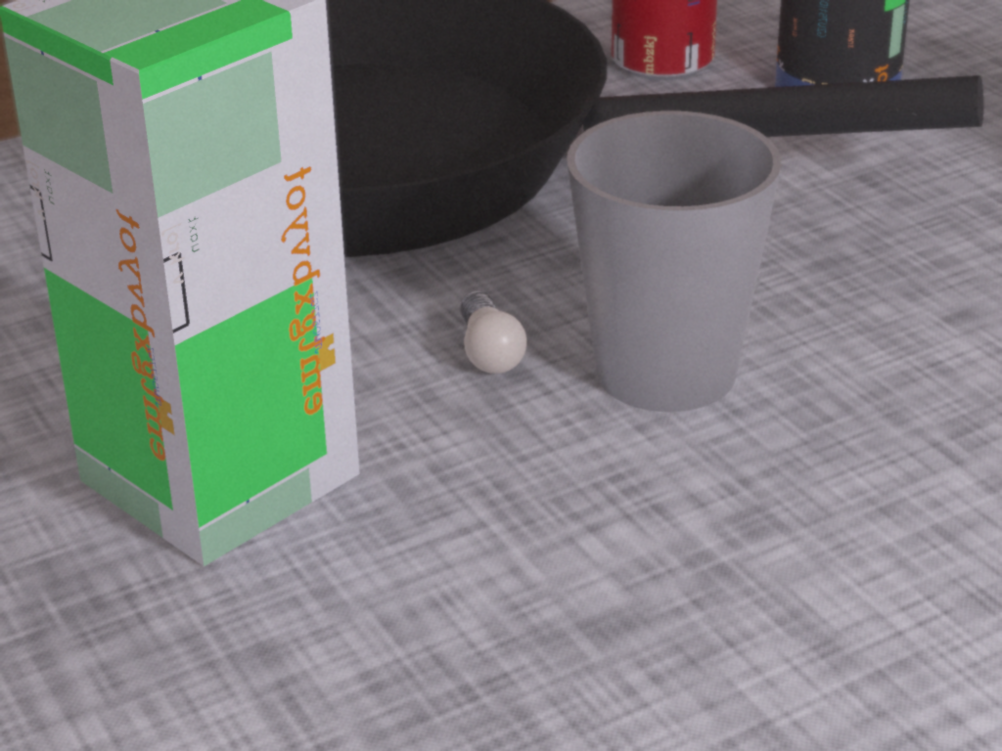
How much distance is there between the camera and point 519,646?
637mm

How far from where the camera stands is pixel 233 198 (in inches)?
24.23

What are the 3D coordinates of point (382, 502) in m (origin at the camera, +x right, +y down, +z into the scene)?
(-0.043, 0.046, 0.702)

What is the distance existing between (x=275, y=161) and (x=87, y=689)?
0.179 metres

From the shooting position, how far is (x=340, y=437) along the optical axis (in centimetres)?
69.9

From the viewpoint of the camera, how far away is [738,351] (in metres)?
0.746

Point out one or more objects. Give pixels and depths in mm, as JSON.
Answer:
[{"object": "cup", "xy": [670, 257], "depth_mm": 697}]

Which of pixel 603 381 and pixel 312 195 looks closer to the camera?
pixel 312 195

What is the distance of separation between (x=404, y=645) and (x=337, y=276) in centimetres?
12.8

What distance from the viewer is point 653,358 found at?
28.71 inches

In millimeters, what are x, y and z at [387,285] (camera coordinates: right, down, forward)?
(-48, -38, 827)

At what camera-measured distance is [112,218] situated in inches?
24.25

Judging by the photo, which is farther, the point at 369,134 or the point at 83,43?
the point at 369,134

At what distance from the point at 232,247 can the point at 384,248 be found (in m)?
0.224

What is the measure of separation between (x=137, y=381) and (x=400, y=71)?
1.258ft

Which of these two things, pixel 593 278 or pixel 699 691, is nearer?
pixel 699 691

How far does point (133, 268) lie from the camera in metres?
0.620

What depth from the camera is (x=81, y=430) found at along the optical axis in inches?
27.41
